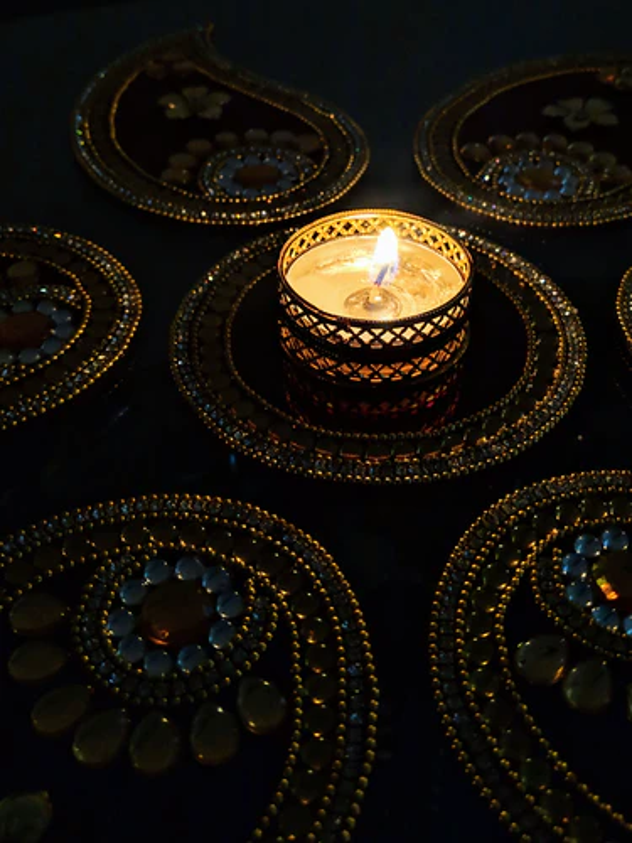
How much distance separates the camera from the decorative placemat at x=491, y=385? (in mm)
I'd say 286 mm.
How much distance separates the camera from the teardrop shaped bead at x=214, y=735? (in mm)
I'd say 234 mm.
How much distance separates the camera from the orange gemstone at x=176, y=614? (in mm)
I'd say 246 mm.
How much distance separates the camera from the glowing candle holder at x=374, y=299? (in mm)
I'd say 285 mm.
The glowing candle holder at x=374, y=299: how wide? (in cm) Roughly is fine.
It measures about 4 cm.
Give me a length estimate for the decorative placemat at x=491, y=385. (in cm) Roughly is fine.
I make the decorative placemat at x=491, y=385 about 9 cm.
